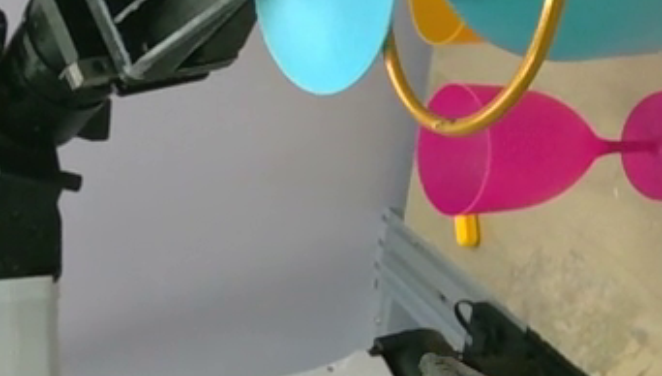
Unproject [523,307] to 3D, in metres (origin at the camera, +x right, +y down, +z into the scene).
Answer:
(0.163, 0.104, 0.759)

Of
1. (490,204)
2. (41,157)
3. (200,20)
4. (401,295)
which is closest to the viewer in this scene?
(200,20)

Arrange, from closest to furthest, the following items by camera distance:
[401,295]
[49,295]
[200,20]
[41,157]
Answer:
[200,20] → [41,157] → [49,295] → [401,295]

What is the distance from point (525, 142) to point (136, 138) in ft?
1.42

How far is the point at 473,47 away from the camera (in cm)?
82.3

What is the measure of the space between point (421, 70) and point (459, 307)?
0.25 metres

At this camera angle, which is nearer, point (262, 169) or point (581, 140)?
point (581, 140)

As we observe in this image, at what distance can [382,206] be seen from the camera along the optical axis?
0.97m

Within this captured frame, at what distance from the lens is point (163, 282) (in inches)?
35.25

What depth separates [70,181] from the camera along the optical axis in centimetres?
43.2

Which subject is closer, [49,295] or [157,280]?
[49,295]

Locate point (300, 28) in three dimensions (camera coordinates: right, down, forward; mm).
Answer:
(-11, -54, 288)

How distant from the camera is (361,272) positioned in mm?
992

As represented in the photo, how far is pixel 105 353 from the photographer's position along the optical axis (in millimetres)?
900

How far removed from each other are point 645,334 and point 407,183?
38.4cm

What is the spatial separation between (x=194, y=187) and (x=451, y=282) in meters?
0.28

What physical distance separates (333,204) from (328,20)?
673 millimetres

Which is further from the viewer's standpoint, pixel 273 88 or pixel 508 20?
pixel 273 88

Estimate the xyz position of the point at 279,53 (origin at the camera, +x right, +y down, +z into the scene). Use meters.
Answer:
(-0.019, -0.047, 0.300)

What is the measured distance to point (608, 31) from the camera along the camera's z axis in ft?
1.13

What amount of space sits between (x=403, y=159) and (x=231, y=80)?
0.22 metres

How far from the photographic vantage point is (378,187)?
960mm

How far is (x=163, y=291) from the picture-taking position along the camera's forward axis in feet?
2.95
